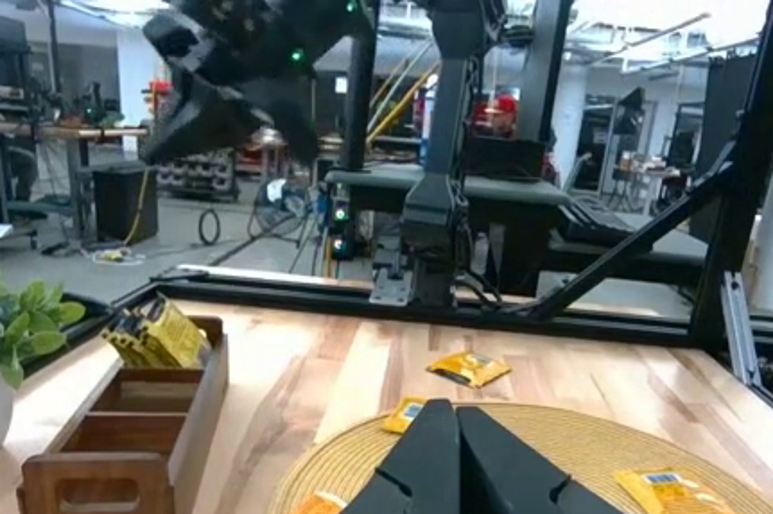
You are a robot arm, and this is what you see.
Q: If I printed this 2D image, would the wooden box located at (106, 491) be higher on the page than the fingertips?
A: no
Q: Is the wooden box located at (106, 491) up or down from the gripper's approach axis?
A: down
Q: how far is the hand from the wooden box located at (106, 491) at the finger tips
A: 284 mm
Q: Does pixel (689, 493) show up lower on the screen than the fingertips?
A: yes
